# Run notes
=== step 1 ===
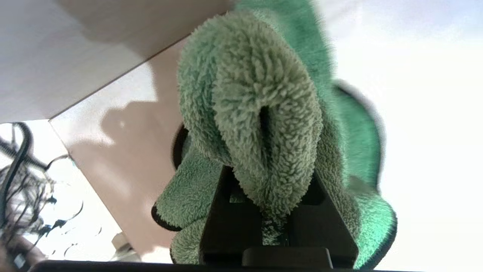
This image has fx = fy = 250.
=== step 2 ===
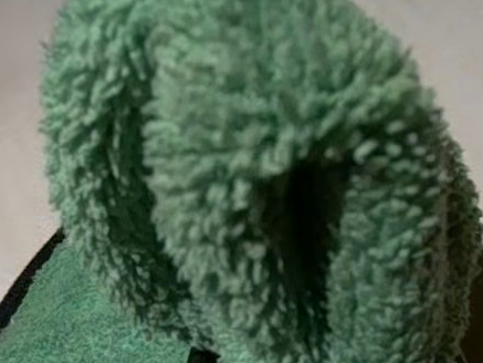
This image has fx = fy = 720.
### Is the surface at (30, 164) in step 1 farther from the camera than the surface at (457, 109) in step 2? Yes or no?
yes

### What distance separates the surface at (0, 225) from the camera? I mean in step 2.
8.7 inches

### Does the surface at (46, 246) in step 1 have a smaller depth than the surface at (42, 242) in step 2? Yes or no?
no

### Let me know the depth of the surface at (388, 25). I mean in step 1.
6.7 inches

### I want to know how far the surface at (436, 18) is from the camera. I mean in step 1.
6.7 inches

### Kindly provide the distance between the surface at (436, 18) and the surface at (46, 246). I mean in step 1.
42.9 inches

